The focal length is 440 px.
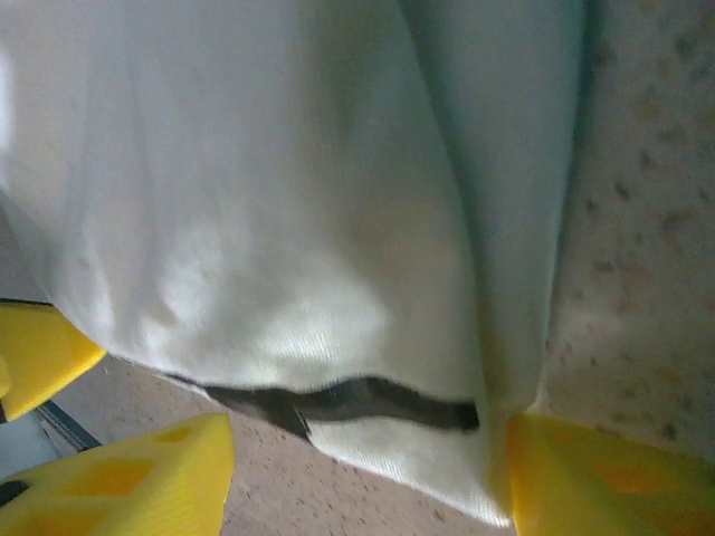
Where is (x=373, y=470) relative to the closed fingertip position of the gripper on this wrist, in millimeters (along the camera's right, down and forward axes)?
(2, 13, 12)

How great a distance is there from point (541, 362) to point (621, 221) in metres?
0.030

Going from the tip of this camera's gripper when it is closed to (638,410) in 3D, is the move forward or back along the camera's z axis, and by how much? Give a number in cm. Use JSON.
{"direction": "back", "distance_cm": 1.7}

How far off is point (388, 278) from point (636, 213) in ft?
0.133

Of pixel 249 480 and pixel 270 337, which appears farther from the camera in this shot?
pixel 249 480

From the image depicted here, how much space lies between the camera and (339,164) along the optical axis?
0.076 metres

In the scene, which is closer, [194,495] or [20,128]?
[194,495]

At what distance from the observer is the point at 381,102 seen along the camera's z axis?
7.0 cm

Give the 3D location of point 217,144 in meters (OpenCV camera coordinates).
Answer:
(-0.031, -0.028, 0.094)

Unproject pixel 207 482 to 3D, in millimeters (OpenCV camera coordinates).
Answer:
(-28, 39, 80)

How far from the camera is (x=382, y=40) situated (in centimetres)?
6.7

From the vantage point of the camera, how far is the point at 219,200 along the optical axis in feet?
0.328

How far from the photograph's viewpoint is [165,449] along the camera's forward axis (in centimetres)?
7.4

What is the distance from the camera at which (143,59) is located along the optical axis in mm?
101

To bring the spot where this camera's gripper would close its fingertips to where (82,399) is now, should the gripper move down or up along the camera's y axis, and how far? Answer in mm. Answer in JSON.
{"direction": "down", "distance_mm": 79}

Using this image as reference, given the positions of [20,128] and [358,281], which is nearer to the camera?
[358,281]

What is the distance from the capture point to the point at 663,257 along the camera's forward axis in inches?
2.48

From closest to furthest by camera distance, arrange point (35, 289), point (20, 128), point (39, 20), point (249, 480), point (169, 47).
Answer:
point (169, 47) < point (39, 20) < point (20, 128) < point (249, 480) < point (35, 289)

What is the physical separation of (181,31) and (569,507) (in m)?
0.111

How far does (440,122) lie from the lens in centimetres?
6.9

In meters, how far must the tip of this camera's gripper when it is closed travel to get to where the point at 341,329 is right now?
0.023

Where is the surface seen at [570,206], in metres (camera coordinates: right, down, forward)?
(0.033, -0.010, 0.068)

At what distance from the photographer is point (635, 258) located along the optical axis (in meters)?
0.065

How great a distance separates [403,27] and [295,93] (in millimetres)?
21

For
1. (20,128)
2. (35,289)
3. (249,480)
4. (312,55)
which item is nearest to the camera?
(312,55)

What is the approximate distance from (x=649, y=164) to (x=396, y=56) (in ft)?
0.130
